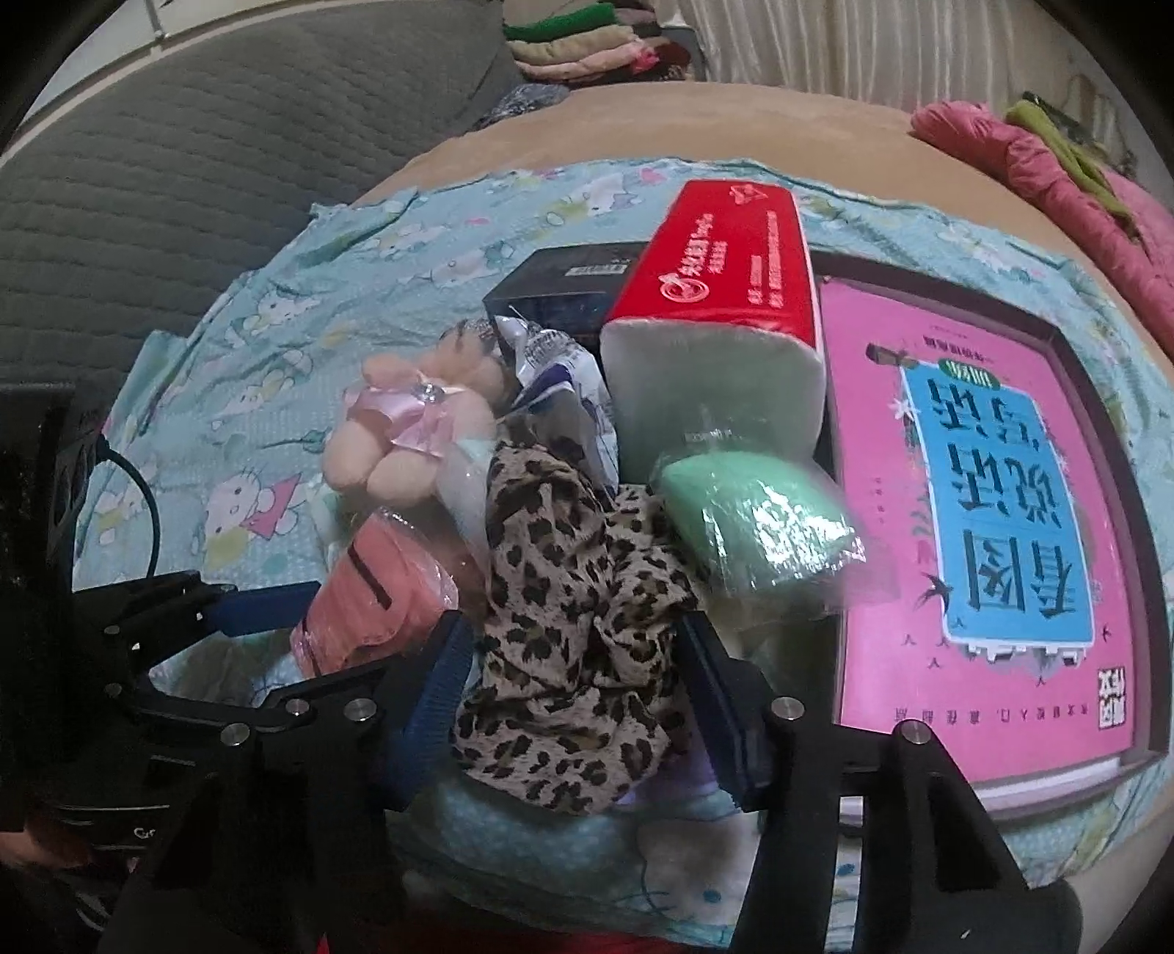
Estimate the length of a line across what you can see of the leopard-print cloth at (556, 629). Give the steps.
Real size ≈ 4.6 cm
Edges: (487, 620), (670, 644)
Size in pixels = √((670 − 487)² + (644 − 620)²) = 185 px
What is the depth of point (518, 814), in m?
0.132
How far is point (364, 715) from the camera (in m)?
0.068
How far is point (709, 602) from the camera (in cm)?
12.1
